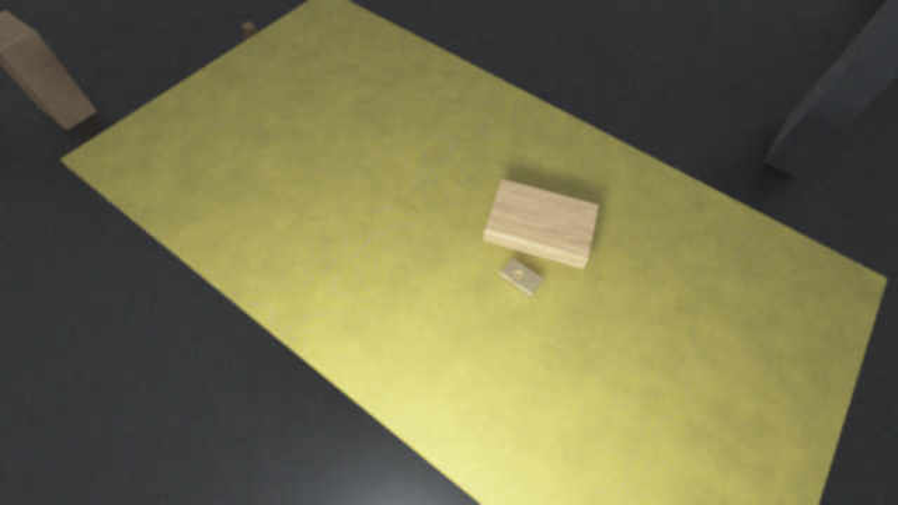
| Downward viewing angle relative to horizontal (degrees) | 59 |
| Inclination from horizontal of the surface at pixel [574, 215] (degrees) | 0 |
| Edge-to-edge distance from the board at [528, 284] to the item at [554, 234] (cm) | 3.2 |
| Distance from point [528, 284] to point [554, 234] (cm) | 11.5 |
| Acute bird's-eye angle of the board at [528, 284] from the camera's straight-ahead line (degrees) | 56 |
